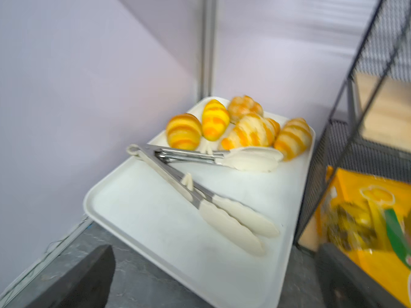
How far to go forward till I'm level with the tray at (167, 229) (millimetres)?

Around 125 mm to go.

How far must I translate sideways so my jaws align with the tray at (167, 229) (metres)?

Best guess: 0.051 m to the left.

